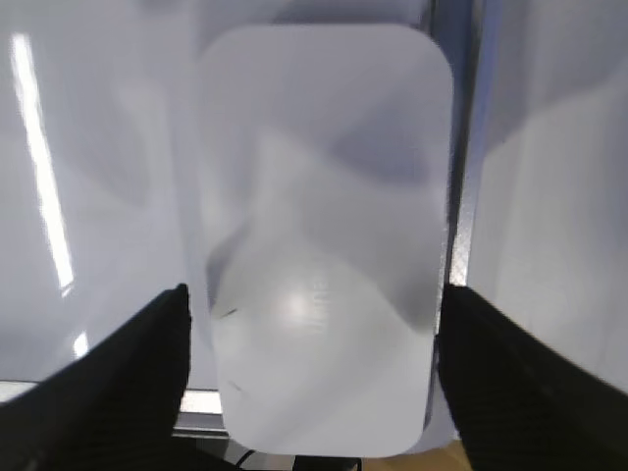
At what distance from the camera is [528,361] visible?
0.273 feet

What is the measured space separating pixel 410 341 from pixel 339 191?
0.05 metres

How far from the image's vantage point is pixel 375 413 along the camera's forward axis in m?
0.14

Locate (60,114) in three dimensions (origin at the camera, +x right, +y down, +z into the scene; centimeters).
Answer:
(-7.8, -3.2, 14.8)

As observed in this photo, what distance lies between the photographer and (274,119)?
0.383 ft

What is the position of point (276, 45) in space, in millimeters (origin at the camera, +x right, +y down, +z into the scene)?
(-9, -41, 114)

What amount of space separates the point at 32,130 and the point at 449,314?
0.442ft

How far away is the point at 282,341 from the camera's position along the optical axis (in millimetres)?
135

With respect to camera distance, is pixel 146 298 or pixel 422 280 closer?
pixel 422 280

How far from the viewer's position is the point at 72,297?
17.2 centimetres

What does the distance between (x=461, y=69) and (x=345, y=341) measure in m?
0.08

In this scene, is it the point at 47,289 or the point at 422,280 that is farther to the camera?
the point at 47,289

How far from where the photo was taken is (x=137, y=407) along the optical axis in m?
0.09

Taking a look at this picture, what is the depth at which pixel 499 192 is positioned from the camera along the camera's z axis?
15.6 centimetres

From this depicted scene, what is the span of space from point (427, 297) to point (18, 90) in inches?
5.31

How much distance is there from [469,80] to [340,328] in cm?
8.0

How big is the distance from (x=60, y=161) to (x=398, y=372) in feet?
0.40

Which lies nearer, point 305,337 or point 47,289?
point 305,337

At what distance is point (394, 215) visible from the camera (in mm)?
120

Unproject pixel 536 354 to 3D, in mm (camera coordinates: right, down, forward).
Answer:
(39, 24, 85)

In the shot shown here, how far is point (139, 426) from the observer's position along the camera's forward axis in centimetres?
8.8
